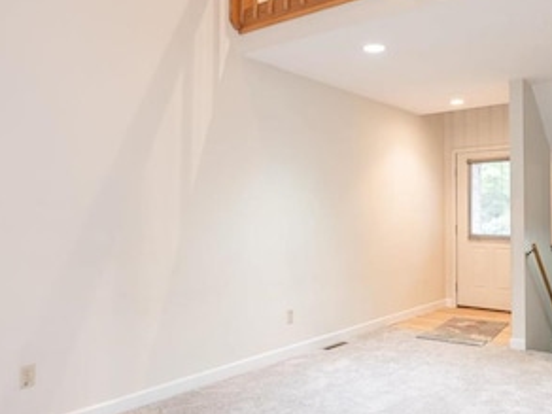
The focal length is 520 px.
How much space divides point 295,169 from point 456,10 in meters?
1.79

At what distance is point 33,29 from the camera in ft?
8.77

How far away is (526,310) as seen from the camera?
3.92 metres

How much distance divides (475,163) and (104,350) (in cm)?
478

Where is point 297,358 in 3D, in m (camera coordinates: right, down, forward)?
(0.19, 1.15, 3.95)

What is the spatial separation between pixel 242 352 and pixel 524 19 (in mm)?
2780

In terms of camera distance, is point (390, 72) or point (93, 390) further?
point (390, 72)

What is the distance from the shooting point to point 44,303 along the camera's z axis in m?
2.71

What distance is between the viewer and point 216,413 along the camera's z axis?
2.89 metres

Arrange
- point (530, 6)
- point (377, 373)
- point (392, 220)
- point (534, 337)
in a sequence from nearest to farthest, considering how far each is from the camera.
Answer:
point (530, 6) → point (377, 373) → point (534, 337) → point (392, 220)

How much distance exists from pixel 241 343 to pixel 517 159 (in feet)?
8.42

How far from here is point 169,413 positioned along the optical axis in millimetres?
2939

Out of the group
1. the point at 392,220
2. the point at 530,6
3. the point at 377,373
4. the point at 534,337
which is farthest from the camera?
the point at 392,220

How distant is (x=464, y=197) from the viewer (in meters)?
6.03

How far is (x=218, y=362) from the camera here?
3.50 m

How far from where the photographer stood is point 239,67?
3675 mm

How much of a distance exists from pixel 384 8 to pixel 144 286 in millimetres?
2104

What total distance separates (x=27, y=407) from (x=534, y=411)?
8.48 ft

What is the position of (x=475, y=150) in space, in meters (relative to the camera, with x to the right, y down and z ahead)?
(2.41, -0.68, 5.93)

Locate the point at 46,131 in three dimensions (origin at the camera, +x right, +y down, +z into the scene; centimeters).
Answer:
(-111, -37, 271)

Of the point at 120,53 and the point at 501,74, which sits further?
the point at 501,74

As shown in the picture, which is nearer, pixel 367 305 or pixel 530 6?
pixel 530 6

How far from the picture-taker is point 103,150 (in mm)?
2919
